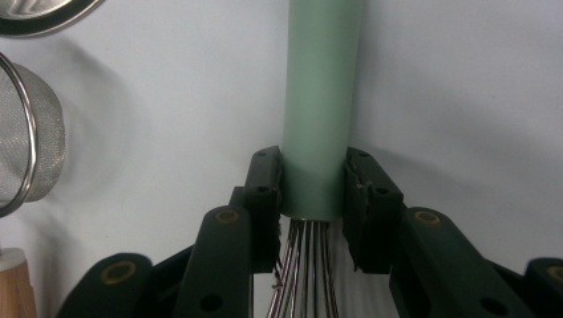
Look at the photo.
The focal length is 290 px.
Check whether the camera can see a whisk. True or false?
True.
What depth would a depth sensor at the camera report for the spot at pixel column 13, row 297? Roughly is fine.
12 centimetres.
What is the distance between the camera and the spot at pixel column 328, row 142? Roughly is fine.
8 centimetres.
